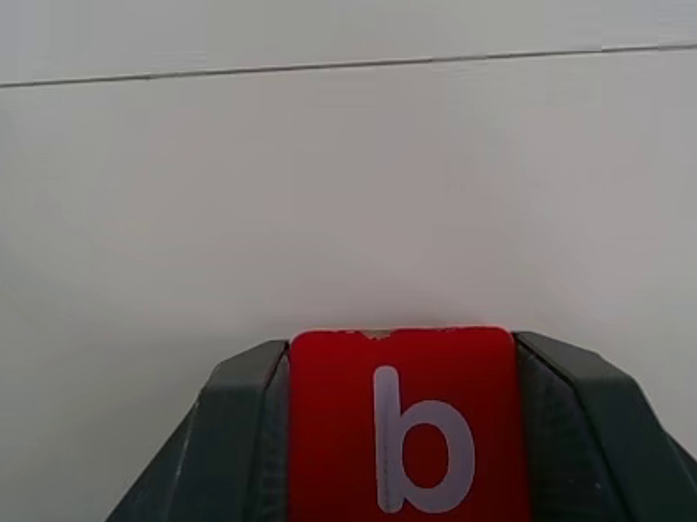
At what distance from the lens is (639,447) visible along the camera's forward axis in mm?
64

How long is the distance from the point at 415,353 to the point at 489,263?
25 millimetres

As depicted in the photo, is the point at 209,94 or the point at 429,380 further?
the point at 209,94

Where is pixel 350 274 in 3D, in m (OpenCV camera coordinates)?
(0.000, 0.002, 0.111)

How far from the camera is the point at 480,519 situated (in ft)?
0.282

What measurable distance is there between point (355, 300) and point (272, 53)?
50 mm

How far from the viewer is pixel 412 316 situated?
10.8 cm

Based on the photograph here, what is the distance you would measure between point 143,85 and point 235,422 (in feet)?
0.258

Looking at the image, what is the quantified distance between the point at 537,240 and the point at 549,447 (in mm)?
41

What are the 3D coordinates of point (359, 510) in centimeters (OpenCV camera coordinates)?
(0.1, 3.2, 8.7)

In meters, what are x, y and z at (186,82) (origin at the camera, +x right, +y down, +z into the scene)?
(-0.029, -0.032, 0.127)

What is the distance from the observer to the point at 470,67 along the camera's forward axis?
125 millimetres

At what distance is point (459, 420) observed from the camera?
0.090 m

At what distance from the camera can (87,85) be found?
0.421ft

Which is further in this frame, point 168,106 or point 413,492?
point 168,106

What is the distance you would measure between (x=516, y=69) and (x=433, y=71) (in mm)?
15

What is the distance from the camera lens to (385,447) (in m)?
0.089

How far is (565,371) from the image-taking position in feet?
0.255

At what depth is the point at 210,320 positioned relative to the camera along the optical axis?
10.8 cm
